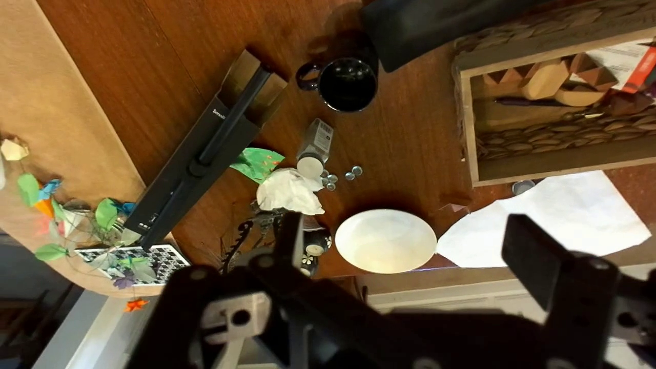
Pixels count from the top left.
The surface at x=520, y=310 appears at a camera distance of 2.022 meters.
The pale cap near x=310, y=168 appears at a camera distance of 0.597 meters.
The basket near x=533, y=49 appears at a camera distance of 0.440 meters.
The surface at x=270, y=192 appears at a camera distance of 0.774 meters.
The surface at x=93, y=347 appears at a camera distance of 1.768 meters.
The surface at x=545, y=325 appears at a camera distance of 0.079 meters.
